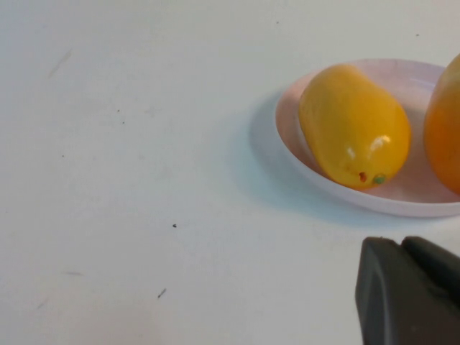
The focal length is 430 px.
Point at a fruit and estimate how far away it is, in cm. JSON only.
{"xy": [353, 134], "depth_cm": 27.5}
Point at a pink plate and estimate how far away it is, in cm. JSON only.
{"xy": [402, 205], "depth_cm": 27.2}
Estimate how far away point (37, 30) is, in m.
0.525
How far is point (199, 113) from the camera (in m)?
0.382
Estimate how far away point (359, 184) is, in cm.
28.1
